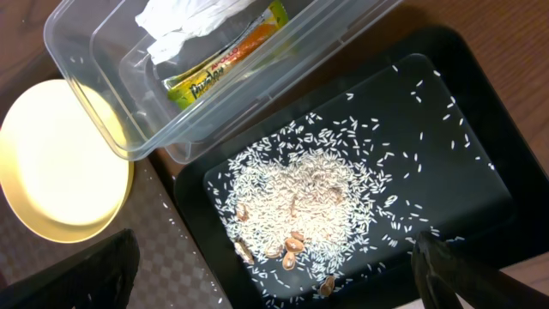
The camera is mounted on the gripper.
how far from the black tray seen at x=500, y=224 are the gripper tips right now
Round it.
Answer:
0.24 m.
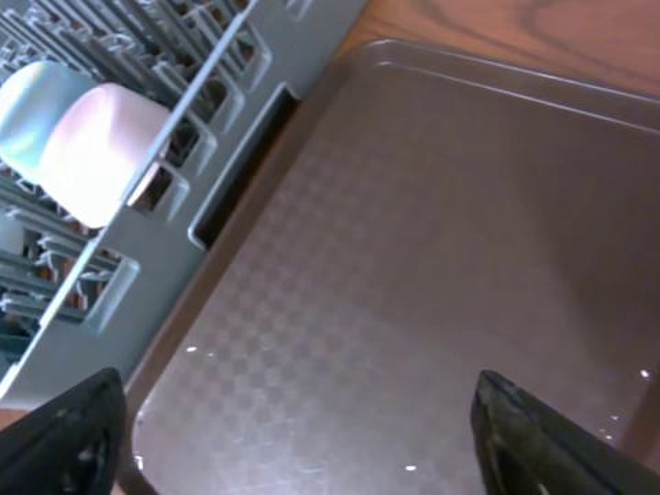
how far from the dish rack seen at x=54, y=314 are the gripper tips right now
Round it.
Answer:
0.25 m.
